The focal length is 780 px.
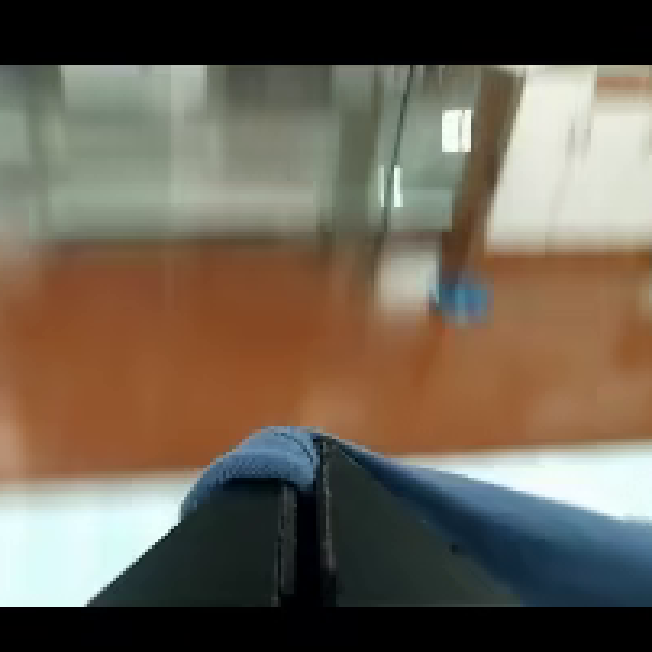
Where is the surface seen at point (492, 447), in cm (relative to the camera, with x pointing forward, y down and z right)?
(105.2, 16.5, 22.6)

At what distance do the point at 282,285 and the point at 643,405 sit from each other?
24.02 inches

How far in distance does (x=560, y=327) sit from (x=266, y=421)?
58.0cm

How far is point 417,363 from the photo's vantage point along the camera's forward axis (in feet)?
3.93

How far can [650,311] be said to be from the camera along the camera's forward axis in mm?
1421

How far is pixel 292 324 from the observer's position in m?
1.25

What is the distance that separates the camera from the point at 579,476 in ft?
3.37

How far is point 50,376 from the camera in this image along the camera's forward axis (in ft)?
3.50

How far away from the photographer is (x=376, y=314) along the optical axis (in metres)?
1.30

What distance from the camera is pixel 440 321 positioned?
1.30m

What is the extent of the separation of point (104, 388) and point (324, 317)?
383 mm

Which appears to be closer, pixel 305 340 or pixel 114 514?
pixel 114 514

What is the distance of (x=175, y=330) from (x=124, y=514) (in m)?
0.38

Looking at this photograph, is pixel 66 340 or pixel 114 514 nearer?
pixel 114 514

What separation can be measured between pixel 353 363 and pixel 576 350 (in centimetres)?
38.5

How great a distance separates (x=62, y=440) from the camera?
0.96 meters

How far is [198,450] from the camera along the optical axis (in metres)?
0.98

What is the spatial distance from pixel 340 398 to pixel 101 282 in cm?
46.5

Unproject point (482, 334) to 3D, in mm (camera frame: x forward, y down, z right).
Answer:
(1289, 14, 259)

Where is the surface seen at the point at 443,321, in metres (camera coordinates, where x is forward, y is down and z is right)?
(1.306, -0.008, 0.198)
